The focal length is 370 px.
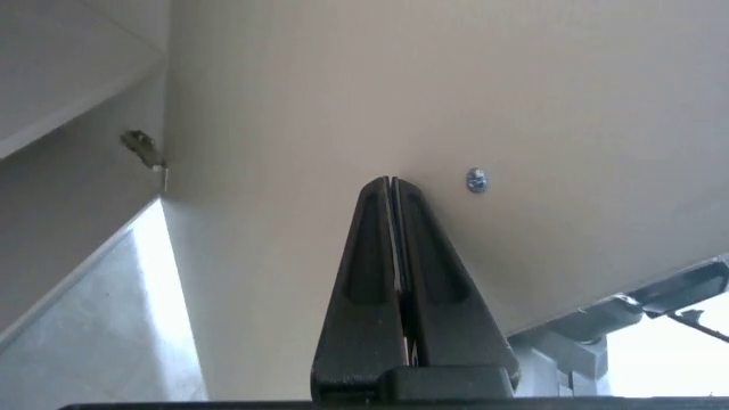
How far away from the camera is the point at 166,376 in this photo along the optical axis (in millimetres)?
590

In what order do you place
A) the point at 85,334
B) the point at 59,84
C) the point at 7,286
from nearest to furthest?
1. the point at 59,84
2. the point at 7,286
3. the point at 85,334

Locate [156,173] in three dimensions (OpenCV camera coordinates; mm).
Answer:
(-302, -52, 540)

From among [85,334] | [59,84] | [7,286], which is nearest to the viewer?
[59,84]

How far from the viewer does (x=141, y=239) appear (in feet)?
2.176

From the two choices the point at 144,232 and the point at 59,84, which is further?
the point at 144,232

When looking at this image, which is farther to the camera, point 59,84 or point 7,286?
point 7,286

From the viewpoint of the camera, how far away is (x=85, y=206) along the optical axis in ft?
1.688

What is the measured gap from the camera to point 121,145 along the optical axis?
52.6cm

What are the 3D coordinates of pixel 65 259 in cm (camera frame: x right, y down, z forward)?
(-38.4, 6.5, 47.3)

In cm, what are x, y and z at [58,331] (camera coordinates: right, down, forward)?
(-45.6, 18.5, 54.9)

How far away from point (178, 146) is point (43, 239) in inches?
8.75

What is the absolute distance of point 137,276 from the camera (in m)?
0.638

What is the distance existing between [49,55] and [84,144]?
0.263 metres

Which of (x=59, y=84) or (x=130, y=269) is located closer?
(x=59, y=84)

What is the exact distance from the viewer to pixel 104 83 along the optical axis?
340mm

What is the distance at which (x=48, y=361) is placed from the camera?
0.527 m

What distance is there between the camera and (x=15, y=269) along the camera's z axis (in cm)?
44.2

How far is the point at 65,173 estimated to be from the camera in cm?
52.0

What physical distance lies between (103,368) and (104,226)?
224mm

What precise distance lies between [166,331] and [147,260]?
13.3 cm

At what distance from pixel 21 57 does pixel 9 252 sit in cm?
26.7

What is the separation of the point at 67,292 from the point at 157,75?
1.360 feet
